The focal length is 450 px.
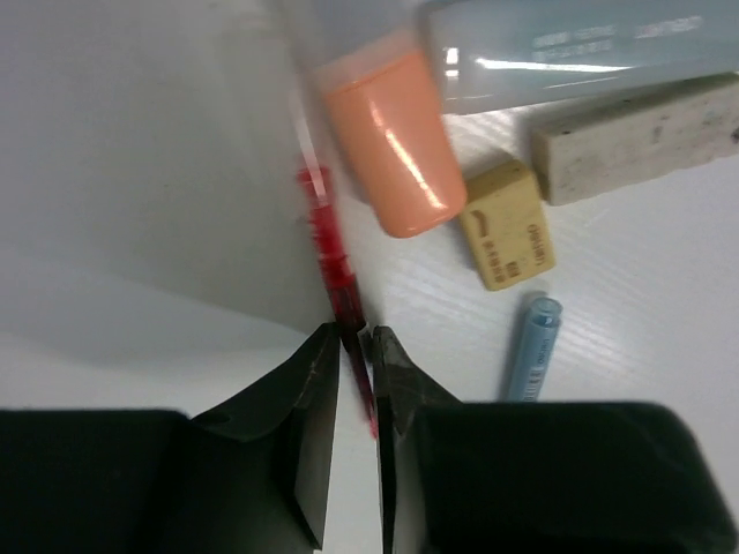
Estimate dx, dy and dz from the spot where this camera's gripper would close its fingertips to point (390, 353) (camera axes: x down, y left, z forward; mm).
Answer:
(1, -10, -37)

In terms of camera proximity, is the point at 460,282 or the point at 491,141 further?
the point at 460,282

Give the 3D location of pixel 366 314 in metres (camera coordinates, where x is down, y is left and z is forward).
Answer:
(0.010, 0.002, 0.146)

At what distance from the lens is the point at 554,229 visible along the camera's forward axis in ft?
0.450

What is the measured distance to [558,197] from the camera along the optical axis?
0.393 feet

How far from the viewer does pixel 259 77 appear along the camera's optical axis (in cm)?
10.3

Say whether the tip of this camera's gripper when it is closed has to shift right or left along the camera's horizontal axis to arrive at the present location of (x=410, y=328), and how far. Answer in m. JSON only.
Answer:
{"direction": "right", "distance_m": 0.019}

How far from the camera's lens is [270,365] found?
0.501ft

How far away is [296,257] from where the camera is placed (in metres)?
0.130

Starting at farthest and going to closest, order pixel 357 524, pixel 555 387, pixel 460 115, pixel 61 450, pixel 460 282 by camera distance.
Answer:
pixel 357 524
pixel 555 387
pixel 460 282
pixel 460 115
pixel 61 450

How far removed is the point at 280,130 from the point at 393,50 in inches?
1.33

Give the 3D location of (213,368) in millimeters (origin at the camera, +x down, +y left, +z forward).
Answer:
(29, 53, 150)

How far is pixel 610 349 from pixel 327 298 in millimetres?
111

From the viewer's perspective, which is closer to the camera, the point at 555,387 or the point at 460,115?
the point at 460,115

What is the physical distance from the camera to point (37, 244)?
11.8 cm

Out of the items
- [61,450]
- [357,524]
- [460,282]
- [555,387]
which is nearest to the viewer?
[61,450]

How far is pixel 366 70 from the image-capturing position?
0.306 ft

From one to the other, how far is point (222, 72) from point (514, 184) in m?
0.075

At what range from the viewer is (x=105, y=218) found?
0.384ft

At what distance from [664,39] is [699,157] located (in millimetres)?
38

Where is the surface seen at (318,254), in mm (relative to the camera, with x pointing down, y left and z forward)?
(-8, 15, 129)

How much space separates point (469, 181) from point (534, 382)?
8.2cm

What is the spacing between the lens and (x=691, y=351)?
0.178 m

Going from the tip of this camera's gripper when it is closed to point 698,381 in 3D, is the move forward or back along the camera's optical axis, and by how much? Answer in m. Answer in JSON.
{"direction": "forward", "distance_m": 0.040}

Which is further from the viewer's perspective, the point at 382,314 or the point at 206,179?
the point at 382,314

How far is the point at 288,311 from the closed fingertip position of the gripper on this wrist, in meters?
0.024

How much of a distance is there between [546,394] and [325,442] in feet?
0.348
